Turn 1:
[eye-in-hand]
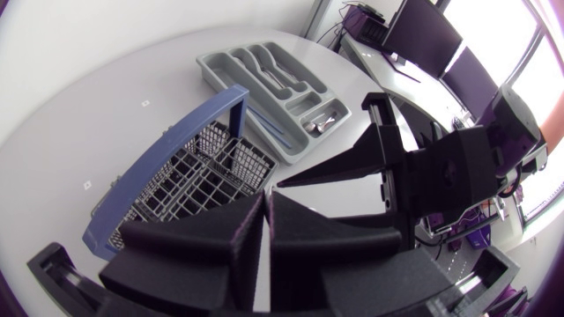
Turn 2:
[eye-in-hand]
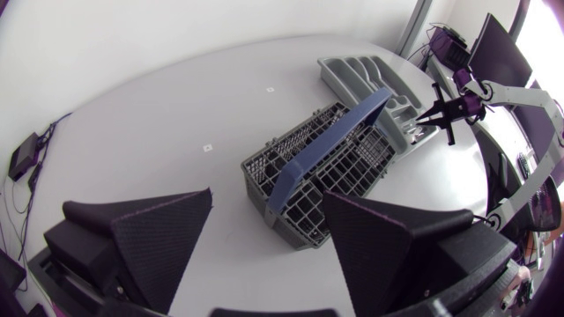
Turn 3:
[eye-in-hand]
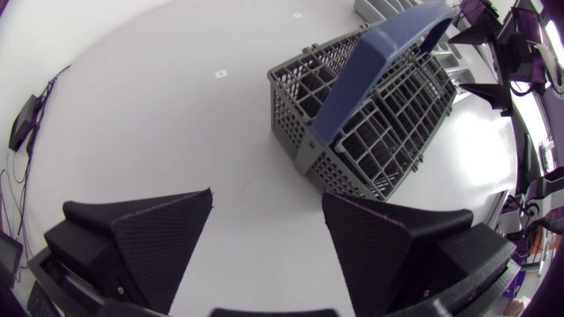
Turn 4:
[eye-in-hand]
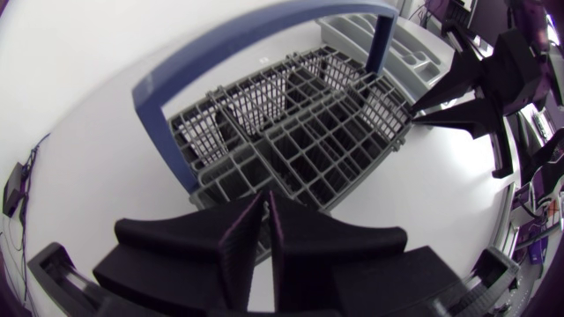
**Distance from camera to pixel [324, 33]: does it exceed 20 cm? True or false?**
true

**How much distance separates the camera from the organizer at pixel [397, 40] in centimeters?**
approximately 47.0 cm

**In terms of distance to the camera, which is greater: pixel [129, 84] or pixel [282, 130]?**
pixel [129, 84]

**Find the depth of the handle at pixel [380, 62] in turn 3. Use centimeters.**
approximately 7.2 cm

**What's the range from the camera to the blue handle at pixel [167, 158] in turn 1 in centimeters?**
approximately 12.9 cm

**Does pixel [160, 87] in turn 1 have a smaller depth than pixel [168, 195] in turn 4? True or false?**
false

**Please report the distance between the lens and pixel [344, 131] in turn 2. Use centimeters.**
approximately 18.5 cm

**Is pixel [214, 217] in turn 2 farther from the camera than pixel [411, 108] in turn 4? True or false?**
true

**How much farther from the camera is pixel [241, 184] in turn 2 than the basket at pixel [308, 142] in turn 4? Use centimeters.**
20.7 cm

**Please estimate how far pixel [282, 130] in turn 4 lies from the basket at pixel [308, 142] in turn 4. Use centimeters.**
approximately 2.4 cm

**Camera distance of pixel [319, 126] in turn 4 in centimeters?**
approximately 16.7 cm

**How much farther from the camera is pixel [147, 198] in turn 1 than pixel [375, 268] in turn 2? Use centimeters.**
13.9 cm

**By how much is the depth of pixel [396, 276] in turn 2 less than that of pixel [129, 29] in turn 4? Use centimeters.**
32.8 cm

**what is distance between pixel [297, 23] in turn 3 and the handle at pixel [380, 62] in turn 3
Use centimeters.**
approximately 37.4 cm

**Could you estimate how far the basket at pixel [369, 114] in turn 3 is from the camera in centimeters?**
approximately 14.8 cm

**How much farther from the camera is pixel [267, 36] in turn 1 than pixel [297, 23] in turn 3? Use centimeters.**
37.3 cm

